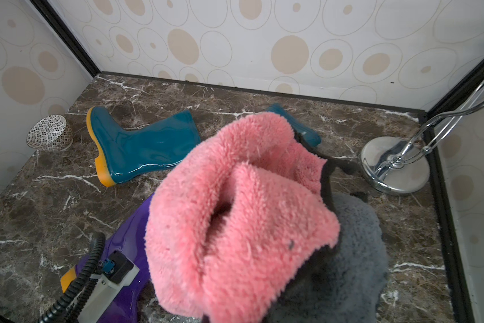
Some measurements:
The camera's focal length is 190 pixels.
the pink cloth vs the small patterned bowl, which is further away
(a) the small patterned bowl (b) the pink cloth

a

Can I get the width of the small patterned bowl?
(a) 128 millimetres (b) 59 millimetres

a

